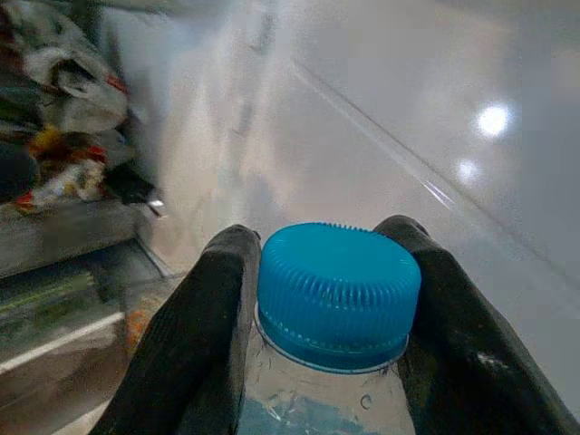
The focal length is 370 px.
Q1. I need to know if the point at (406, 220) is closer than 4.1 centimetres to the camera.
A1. no

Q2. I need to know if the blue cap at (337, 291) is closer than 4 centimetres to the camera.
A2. no

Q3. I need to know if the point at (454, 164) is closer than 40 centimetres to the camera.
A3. yes

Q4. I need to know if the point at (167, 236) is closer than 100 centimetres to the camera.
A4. yes

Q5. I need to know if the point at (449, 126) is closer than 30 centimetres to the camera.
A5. yes

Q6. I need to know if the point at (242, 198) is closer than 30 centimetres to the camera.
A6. no

